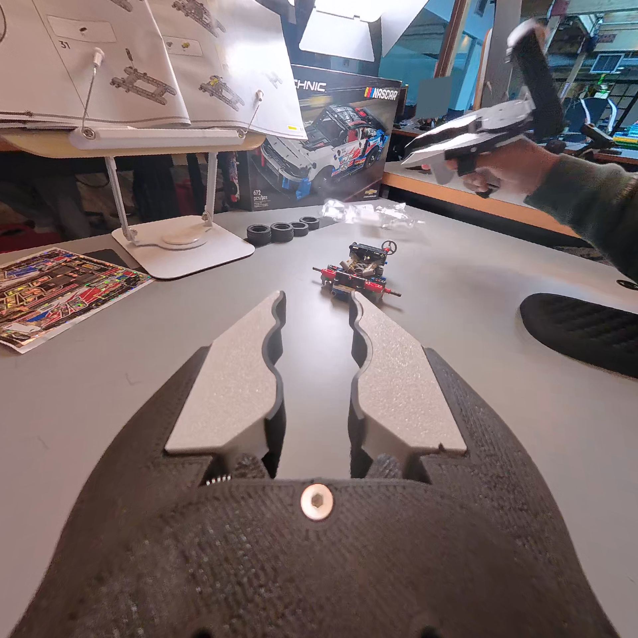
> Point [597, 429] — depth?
The depth is 24.1 cm.
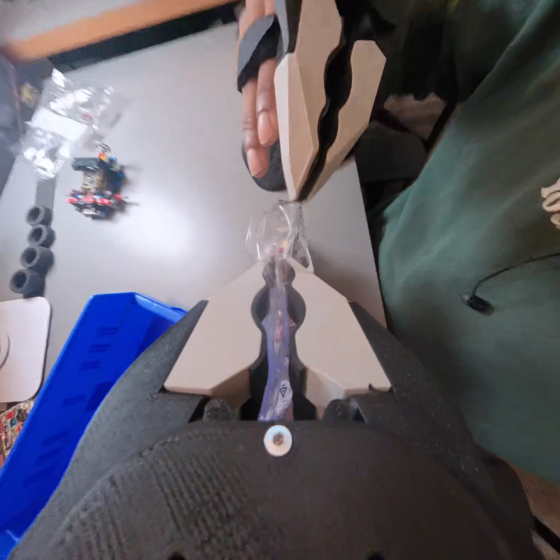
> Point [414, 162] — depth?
The depth is 42.1 cm.
